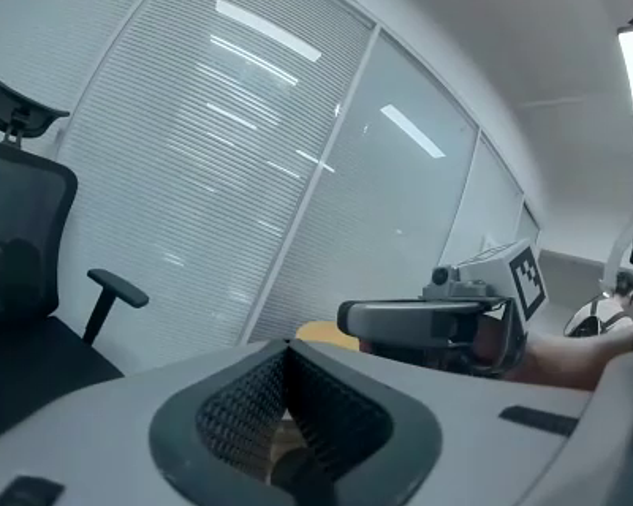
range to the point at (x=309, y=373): 99mm.
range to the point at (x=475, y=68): 1434mm.
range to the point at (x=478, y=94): 1493mm.
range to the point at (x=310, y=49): 927mm.
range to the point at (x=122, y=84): 646mm.
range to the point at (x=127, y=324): 913mm.
